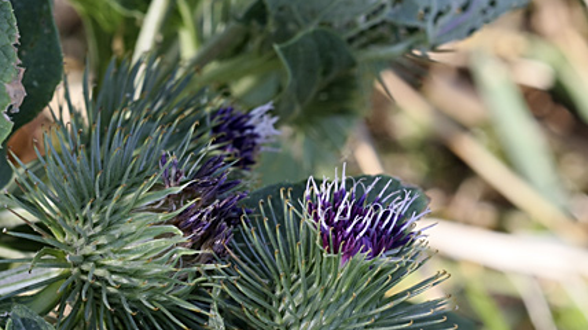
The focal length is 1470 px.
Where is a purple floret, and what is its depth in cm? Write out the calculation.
Position in the image: (360, 217)
Opposite edges: (304, 202), (412, 230)
Size in pixels = √((412 − 304)² + (230 − 202)²) = 112 px
Real size ≈ 2.0 cm
Distance from the camera = focal length × real size ÷ size in pixels = 1470 × 2.0 ÷ 112 = 26.2 cm
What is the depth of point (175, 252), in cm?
25.0
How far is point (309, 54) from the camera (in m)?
0.314
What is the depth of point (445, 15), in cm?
33.3
